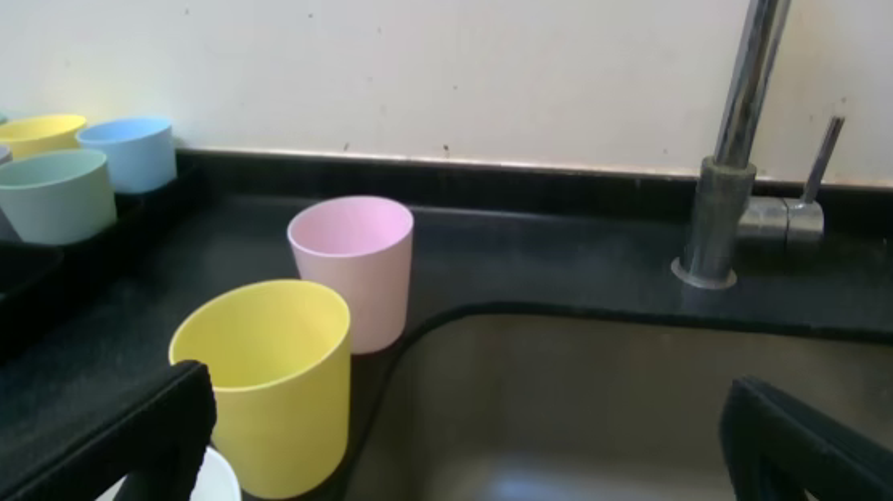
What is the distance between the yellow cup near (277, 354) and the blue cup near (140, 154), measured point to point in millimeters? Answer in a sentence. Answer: The distance of the yellow cup near (277, 354) from the blue cup near (140, 154) is about 296 mm.
